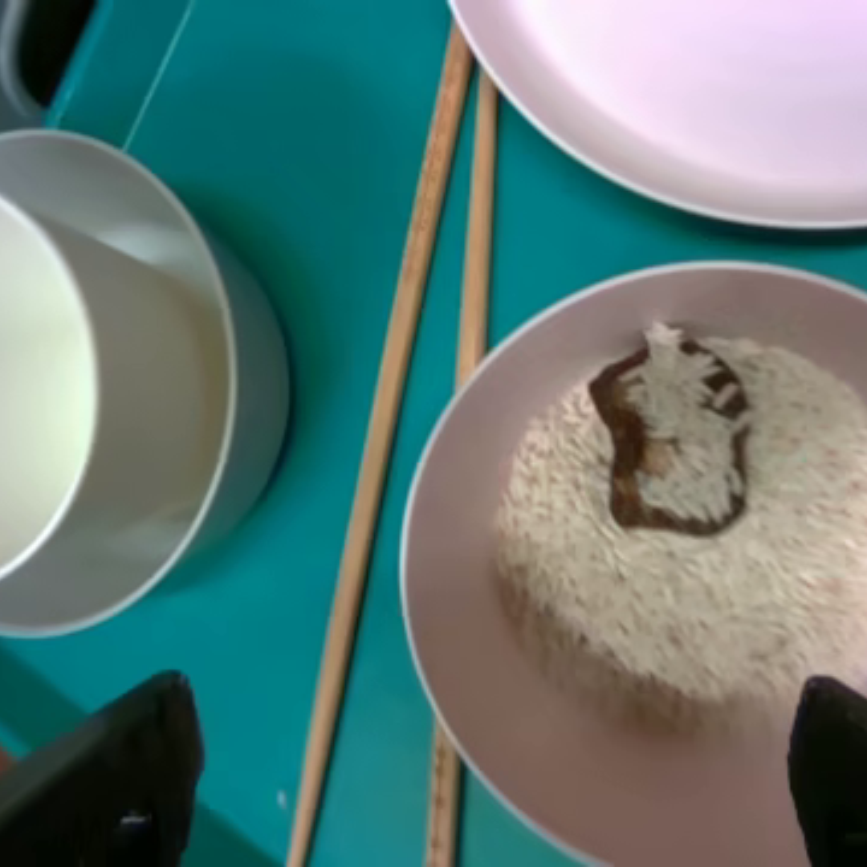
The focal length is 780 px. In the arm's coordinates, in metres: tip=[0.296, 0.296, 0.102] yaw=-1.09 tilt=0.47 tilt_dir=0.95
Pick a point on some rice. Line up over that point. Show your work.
Rice: pixel (677, 624)
Where the gripper would land: (579, 577)
Gap right in the picture ≈ 0.023 m
Gap up in the picture ≈ -0.011 m
Picture right, in the arm's axes = (cos(yaw), sin(yaw)) = (cos(-1.09), sin(-1.09)) = (0.462, -0.887)
Picture up, in the arm's axes = (-sin(yaw), cos(yaw)) = (0.887, 0.462)
Move = gap right × picture right + gap up × picture up = 0.023 × (0.462, -0.887) + (-0.011) × (0.887, 0.462) = (0.001, -0.025) m
New position = tip + move = (0.296, 0.296) + (0.001, -0.025) = (0.297, 0.271) m
Length of the move = √(0.001² + (-0.025)²) = 0.025 m
Already lined up (within 0.02 m)? 0.025 ≥ 0.02, so no
